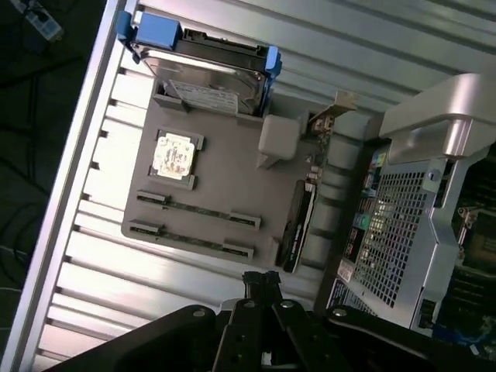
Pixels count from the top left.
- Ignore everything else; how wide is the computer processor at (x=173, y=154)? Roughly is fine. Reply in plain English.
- That'd be about 44 mm.
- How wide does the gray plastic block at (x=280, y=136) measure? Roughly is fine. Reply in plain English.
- Approximately 28 mm.
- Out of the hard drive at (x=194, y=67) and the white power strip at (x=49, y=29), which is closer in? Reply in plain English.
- That would be the hard drive.
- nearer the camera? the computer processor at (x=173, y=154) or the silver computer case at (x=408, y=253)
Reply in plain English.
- The silver computer case, I think.
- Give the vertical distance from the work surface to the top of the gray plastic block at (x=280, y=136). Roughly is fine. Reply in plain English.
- Its top is 146 mm up.
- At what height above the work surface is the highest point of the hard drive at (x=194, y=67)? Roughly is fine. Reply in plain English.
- It reaches 166 mm.
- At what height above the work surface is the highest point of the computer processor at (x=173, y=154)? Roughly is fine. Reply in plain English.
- Its top is 23 mm up.
